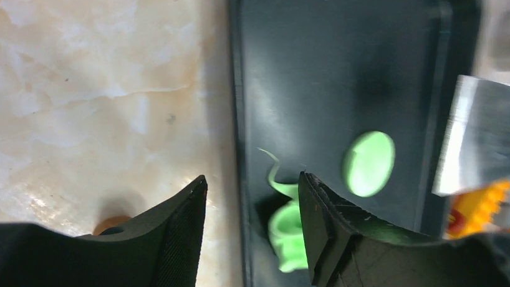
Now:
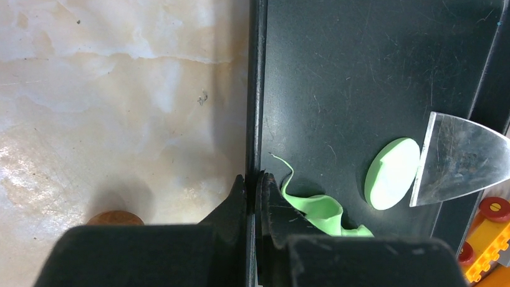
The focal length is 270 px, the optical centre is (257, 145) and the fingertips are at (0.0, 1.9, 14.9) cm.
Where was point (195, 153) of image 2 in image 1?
[173, 162]
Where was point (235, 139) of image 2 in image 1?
[204, 146]
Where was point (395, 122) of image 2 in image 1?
[363, 118]
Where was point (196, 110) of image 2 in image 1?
[166, 129]
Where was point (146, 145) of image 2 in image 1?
[132, 162]
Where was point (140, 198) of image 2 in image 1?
[135, 204]
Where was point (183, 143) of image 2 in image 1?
[162, 156]
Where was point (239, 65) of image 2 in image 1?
[195, 88]
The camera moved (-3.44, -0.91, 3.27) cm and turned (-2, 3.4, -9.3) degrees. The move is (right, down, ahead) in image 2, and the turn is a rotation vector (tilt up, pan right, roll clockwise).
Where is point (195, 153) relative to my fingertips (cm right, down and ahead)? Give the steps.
Match in image 1: (173, 162)
Lens distortion: small
Without the rotation = (173, 162) rotated by (2, -3.4, 9.3) degrees = (154, 137)
Parallax in x = 154 - 195 = -41 px
Pixels from centre = 154 - 257 = -103 px
Depth = (focal length · move right - pixels from centre · move ahead) / parallax = (270 · (-3.44) - (-103) · 3.27) / (-41) = (-928.8 - (-336.81)) / (-41) = -591.99 / (-41) = 14.4 cm
Right of the camera = (x - centre x) · depth / focal length = (195 - 257) · 14.4 / 270 = -3.3 cm
Down from the camera = (y - centre y) · depth / focal length = (153 - 145) · 14.4 / 270 = 0.4 cm
Offset = (right, down, depth) - fingertips = (-3.3, 0.4, 14.4) - (0.0, 1.9, 14.9) = (-3.3, -1.5, -0.5) cm
Between the fingers? maybe
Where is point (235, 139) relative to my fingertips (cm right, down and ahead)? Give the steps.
Match in image 1: (204, 146)
Lens distortion: small
Without the rotation = (204, 146) rotated by (2, -3.4, 9.3) degrees = (188, 127)
Parallax in x = 188 - 235 = -47 px
Pixels from centre = 188 - 257 = -69 px
Depth = (focal length · move right - pixels from centre · move ahead) / parallax = (270 · (-3.44) - (-69) · 3.27) / (-47) = (-928.8 - (-225.63)) / (-47) = -703.17 / (-47) = 15.0 cm
Right of the camera = (x - centre x) · depth / focal length = (235 - 257) · 15.0 / 270 = -1.2 cm
Down from the camera = (y - centre y) · depth / focal length = (139 - 145) · 15.0 / 270 = -0.3 cm
Offset = (right, down, depth) - fingertips = (-1.2, -0.3, 15.0) - (0.0, 1.9, 14.9) = (-1.2, -2.2, 0.1) cm
Between the fingers? no
